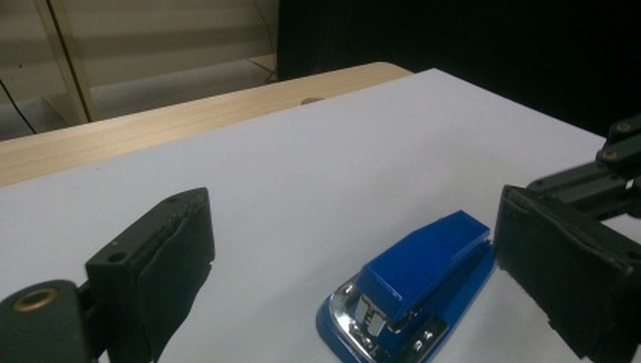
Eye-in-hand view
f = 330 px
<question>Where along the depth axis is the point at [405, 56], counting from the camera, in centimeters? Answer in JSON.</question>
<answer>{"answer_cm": 95.2}</answer>
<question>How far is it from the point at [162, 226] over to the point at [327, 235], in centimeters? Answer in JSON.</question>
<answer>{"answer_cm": 16.8}</answer>
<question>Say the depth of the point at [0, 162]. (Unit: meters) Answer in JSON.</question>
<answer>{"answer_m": 0.269}</answer>
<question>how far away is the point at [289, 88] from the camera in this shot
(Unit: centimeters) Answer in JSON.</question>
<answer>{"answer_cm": 46.5}</answer>
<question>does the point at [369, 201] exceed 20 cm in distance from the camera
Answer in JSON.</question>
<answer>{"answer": true}</answer>
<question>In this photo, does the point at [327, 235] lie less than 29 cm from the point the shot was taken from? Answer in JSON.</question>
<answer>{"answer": true}</answer>
